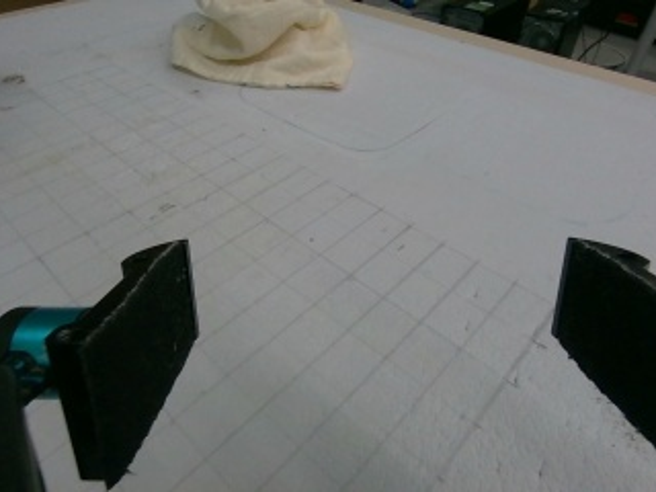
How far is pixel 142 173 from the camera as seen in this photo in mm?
264

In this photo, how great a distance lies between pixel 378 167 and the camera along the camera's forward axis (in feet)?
0.890

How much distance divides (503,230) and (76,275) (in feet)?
0.684

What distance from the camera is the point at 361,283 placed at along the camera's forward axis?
202 mm

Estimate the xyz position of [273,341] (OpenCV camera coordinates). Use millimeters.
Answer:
(-22, 38, 179)

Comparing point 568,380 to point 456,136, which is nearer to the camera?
point 568,380

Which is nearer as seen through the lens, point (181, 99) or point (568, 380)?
point (568, 380)

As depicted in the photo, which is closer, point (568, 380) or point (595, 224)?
point (568, 380)

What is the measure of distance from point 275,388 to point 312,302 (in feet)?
0.140

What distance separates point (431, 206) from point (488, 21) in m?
1.320

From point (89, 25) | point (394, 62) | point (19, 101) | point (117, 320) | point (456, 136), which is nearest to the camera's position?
point (117, 320)

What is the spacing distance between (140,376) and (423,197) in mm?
199

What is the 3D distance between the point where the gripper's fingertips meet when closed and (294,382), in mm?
73

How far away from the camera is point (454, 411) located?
0.158 meters

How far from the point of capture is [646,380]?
0.247 ft

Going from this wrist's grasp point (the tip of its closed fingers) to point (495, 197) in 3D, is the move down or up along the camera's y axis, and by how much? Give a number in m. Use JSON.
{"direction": "up", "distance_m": 0.033}

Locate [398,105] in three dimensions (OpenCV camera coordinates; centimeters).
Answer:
(5.2, -10.4, 33.0)

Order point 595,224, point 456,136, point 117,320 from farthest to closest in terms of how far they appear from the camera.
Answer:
point 456,136, point 595,224, point 117,320

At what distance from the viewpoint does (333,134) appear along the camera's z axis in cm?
29.9

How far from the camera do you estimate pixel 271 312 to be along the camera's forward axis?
18.9 centimetres

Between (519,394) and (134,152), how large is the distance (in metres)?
0.253

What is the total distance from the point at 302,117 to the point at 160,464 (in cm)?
23.8

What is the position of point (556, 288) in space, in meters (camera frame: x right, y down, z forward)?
(0.103, 0.019, 0.201)

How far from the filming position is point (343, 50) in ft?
1.281

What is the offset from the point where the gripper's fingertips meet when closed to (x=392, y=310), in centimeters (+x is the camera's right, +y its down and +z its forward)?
(1.9, 2.1, 7.9)

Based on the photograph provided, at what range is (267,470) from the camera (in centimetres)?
14.3

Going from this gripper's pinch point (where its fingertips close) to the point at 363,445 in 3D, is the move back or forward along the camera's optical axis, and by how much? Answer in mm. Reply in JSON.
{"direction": "forward", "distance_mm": 36}
